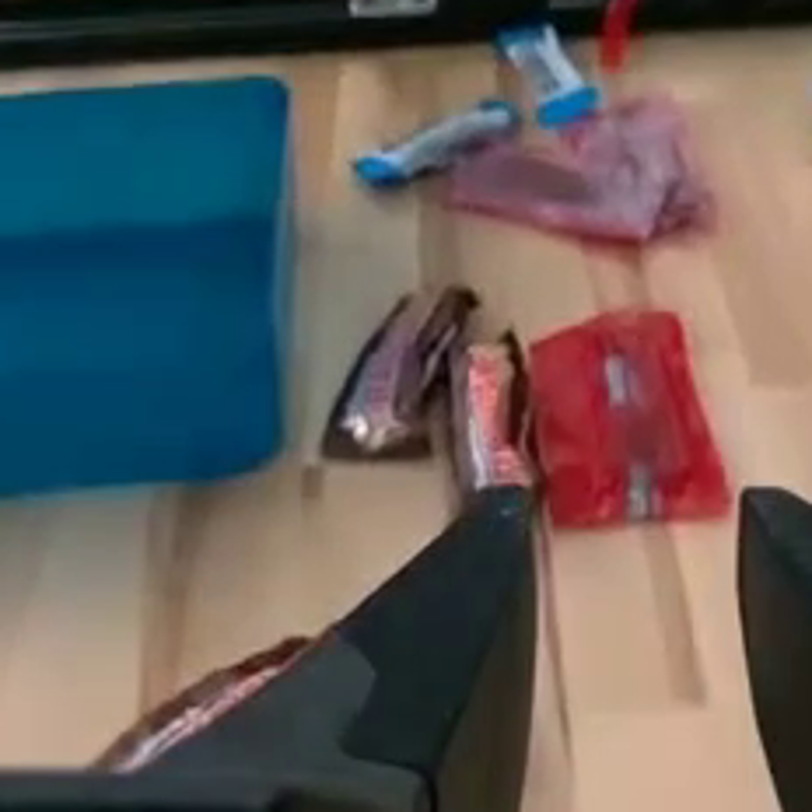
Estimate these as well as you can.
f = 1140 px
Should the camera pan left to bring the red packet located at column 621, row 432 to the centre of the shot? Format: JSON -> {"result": "no"}
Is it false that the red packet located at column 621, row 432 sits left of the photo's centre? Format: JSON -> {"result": "yes"}
